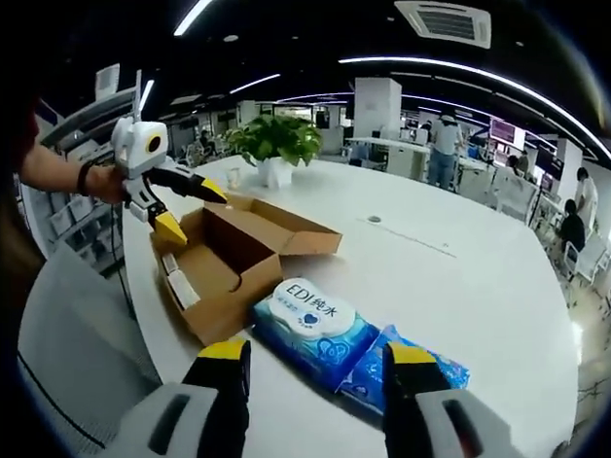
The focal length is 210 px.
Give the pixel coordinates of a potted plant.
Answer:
(277, 142)

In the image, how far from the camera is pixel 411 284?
0.329 metres

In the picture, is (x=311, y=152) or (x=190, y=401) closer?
(x=190, y=401)

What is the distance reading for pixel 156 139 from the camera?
20.5 centimetres

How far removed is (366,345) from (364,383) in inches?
1.88

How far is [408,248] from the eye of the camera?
427mm

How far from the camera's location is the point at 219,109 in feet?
17.843

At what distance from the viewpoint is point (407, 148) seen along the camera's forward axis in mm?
2666

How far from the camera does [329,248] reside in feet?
1.196

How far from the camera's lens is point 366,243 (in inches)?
17.73

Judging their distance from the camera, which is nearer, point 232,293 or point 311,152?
point 232,293

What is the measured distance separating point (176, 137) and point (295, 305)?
6780 mm

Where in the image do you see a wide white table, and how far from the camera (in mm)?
(462, 278), 325 mm

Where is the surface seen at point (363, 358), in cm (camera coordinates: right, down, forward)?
(5.7, 12.9, 17.0)

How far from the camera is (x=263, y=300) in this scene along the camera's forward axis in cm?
25.0

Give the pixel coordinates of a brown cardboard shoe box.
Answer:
[224, 264]

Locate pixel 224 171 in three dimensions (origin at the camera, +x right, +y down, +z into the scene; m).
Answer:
(-0.517, -0.373, 1.202)

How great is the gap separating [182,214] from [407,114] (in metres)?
6.913

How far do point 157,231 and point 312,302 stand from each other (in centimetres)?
20.7

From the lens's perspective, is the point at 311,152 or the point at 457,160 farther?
the point at 457,160
